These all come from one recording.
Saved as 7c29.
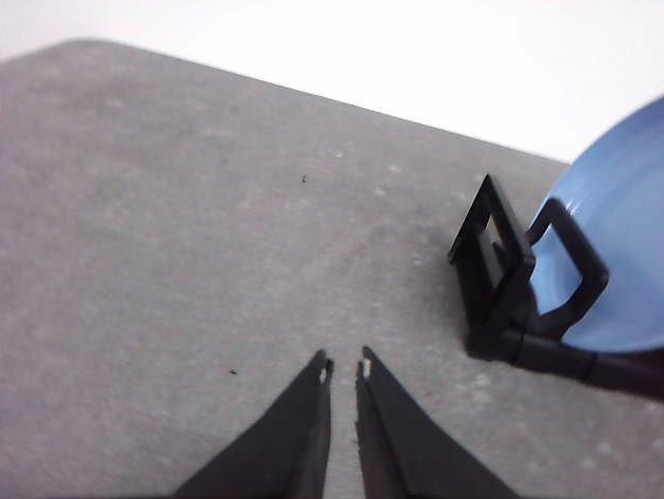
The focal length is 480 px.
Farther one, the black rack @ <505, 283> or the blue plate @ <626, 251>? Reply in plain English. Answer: I think the blue plate.
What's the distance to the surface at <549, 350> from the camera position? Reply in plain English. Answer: Somewhere near 12.0 inches.
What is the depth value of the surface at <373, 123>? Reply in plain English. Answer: Its depth is about 26.1 inches.
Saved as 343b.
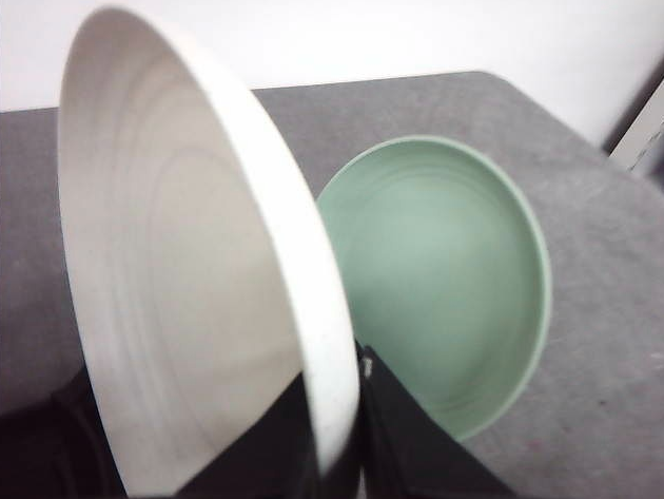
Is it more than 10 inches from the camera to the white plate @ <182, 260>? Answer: no
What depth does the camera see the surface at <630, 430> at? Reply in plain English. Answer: I'd estimate 16.0 inches.
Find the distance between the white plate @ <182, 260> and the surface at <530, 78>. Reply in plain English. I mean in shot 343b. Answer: Somewhere around 36.2 inches.
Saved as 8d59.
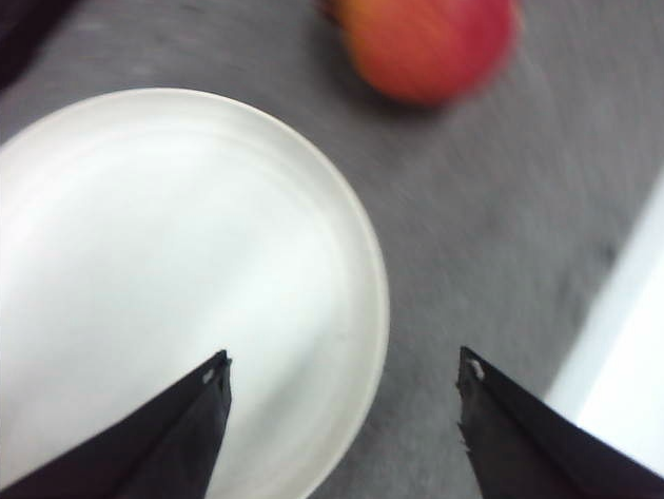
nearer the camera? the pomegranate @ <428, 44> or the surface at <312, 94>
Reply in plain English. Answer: The pomegranate @ <428, 44>.
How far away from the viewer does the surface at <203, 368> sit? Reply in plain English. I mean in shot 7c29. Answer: I'd say 9.9 inches.
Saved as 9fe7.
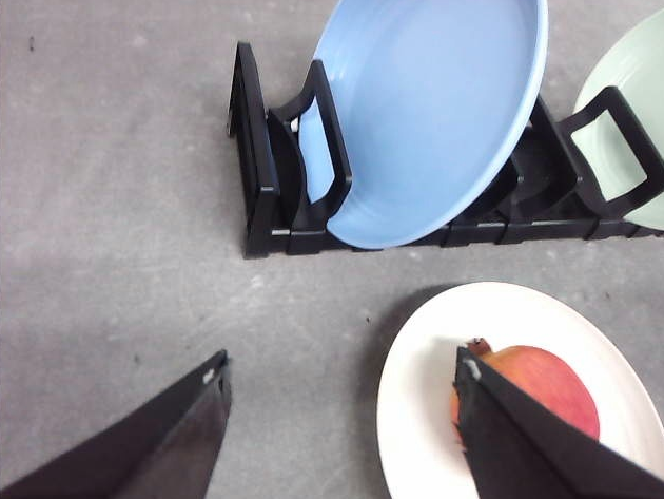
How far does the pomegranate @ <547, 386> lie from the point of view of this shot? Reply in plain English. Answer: Approximately 10.0 inches.
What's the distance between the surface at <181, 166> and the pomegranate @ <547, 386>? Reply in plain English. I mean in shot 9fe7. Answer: Just about 11.0 inches.
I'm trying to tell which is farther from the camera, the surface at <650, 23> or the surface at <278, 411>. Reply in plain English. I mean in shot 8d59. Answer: The surface at <650, 23> is the farther one.
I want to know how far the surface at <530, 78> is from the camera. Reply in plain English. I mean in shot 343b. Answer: It's 36.5 inches away.
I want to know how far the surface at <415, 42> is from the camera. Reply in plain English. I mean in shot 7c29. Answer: The surface at <415, 42> sits about 25.6 inches away.
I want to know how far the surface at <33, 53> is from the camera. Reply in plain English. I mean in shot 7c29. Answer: Depth: 22.7 inches.
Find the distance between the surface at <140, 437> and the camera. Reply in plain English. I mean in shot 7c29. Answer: That's 8.4 inches.
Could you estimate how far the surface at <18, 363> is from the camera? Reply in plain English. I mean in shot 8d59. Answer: It's roughly 8.8 inches from the lens.
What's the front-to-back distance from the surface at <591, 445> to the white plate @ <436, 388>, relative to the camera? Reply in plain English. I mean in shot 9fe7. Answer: The white plate @ <436, 388> is 9.4 inches farther back.
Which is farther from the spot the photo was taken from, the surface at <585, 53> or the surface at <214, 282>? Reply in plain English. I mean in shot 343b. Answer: The surface at <585, 53> lies farther out.
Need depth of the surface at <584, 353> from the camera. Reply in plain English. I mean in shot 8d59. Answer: Around 8.8 inches.
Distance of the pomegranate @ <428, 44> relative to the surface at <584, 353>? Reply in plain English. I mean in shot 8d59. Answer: Roughly 6.2 inches.
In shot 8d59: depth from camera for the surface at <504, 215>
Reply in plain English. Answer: That's 9.5 inches.
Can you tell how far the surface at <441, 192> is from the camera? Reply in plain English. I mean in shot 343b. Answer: Approximately 13.0 inches.
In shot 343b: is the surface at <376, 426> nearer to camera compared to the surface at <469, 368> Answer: yes
